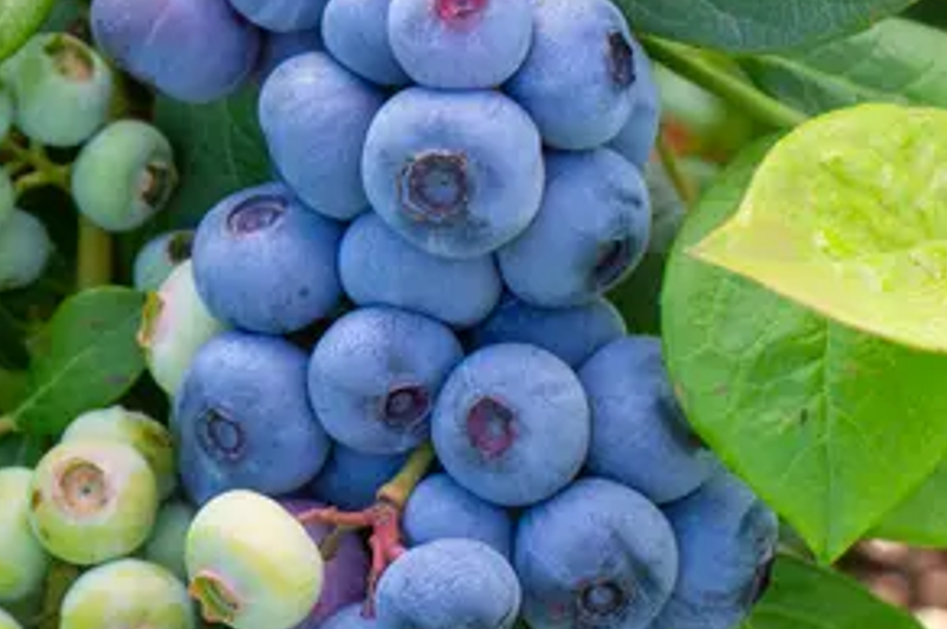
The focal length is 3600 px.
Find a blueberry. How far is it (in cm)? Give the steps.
Position in the image: (455, 170)
Edge pixels: (368, 141), (539, 199)
Apparent span = sqrt((539 - 368)^2 + (199 - 141)^2) = 181 px
Real span: about 1.7 cm
Distance from the camera = focal length * real span / apparent span = 3600 * 1.7 / 181 = 33.8 cm
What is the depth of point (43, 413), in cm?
38.8
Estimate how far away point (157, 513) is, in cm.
37.4
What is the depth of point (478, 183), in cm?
33.3
